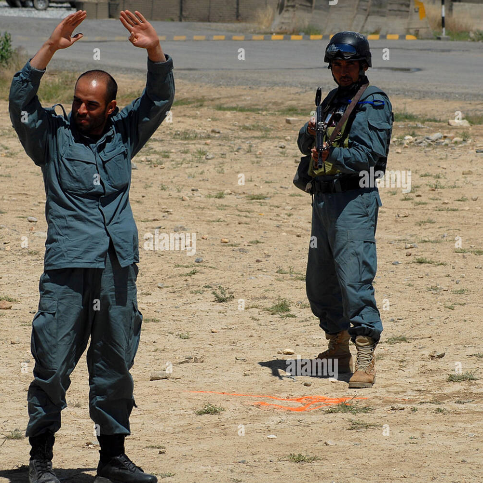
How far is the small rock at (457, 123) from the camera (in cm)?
2692.2
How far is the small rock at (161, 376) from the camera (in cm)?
1207.0
